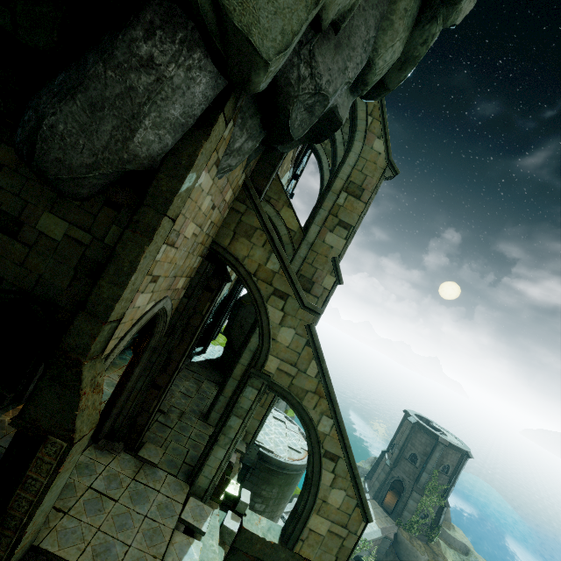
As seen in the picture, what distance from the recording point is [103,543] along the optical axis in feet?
22.4

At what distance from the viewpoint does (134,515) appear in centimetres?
782

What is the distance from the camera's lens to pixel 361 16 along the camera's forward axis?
6641 millimetres

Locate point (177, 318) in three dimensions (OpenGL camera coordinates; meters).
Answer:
(-3.55, -1.32, -9.68)

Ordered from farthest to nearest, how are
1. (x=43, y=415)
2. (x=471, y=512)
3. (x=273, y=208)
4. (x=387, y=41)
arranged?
1. (x=471, y=512)
2. (x=273, y=208)
3. (x=387, y=41)
4. (x=43, y=415)

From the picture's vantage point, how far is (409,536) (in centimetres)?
2720

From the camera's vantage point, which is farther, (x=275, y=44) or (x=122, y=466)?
(x=122, y=466)

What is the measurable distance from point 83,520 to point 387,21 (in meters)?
14.8

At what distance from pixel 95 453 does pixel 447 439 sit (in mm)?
32681

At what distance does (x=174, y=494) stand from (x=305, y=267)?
33.4 feet

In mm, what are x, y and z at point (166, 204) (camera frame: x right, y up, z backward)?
(-2300, 1525, -5641)

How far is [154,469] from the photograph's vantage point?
9.56 m

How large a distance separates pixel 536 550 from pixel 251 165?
103 m

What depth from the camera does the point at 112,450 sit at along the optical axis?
9398 mm

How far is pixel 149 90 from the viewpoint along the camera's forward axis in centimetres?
479

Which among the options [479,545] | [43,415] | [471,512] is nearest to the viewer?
[43,415]

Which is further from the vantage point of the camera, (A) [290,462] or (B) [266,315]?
(A) [290,462]

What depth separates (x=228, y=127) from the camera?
20.3 feet

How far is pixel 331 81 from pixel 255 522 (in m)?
14.0

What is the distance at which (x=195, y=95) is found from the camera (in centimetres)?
535

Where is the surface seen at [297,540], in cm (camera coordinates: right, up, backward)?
(60, -905, -977)

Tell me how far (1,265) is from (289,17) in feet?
23.5

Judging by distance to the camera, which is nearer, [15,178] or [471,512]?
[15,178]
